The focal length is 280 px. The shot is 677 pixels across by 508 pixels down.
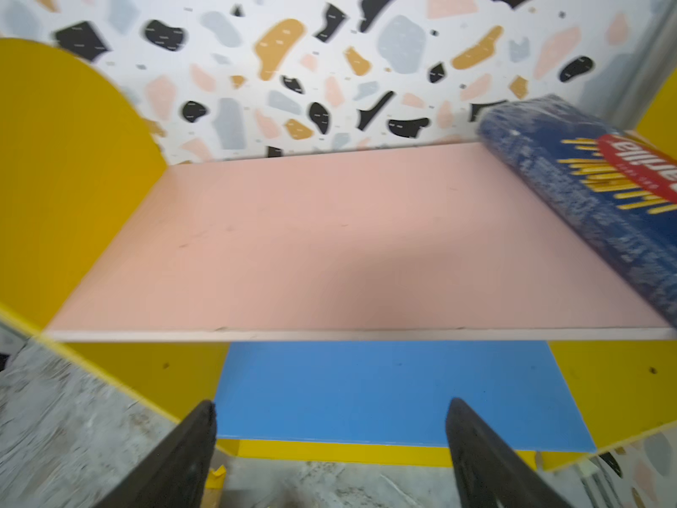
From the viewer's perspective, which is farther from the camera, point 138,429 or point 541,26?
point 138,429

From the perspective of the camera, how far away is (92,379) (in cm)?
59.4

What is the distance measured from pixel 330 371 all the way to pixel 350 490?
186 millimetres

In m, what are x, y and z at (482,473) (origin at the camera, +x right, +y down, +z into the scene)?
(0.038, 0.054, 0.076)

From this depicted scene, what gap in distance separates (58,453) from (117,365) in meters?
0.477

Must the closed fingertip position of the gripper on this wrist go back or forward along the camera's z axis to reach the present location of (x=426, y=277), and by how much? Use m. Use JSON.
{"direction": "forward", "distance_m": 0.098}

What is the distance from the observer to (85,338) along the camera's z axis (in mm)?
191

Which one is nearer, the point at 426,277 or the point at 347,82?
the point at 426,277

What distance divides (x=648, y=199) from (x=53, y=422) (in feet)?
2.930

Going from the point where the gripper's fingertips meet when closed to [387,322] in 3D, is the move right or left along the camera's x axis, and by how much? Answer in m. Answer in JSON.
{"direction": "right", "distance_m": 0.033}

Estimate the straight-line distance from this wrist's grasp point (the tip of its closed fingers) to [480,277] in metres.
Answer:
0.139

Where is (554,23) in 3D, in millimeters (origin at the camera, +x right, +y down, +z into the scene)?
(248, -248, 331)

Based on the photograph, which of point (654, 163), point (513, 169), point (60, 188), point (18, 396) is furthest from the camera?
point (18, 396)

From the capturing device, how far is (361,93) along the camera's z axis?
1.240ft

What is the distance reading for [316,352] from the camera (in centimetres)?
44.1

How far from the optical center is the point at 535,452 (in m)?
0.447

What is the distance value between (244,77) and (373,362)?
407 mm

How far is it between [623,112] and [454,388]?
1.312 feet

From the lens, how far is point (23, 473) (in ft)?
1.606

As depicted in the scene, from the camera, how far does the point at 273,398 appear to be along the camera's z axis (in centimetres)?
40.1

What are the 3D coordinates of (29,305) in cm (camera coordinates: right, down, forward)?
(-20.3, 3.1, 18.1)

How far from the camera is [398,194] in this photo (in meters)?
0.251

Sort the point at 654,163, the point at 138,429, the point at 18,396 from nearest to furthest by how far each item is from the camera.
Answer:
the point at 654,163
the point at 138,429
the point at 18,396

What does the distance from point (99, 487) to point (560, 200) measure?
739 millimetres

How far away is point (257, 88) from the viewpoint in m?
0.369

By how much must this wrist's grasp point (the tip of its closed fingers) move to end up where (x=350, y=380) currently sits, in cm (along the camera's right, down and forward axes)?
(2.1, 12.0, 31.7)

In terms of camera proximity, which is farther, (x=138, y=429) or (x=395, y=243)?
(x=138, y=429)
